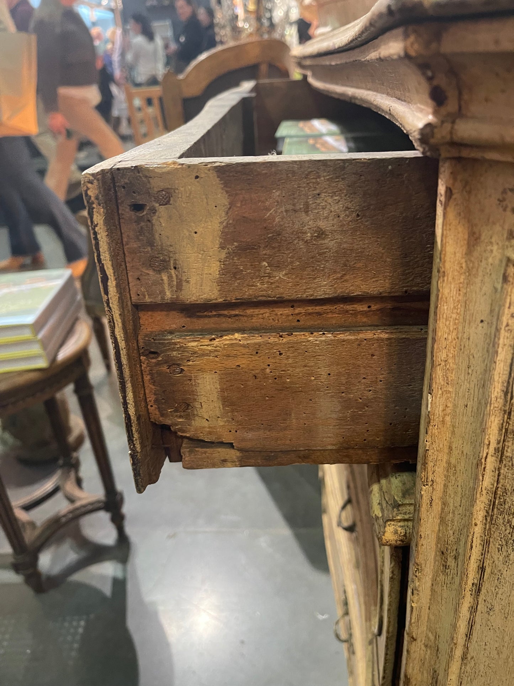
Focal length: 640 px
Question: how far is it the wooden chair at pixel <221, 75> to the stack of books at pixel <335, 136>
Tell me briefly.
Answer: Looks like 0.99 metres.

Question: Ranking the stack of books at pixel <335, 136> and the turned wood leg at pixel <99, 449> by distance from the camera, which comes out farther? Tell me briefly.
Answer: I'd go with the turned wood leg.

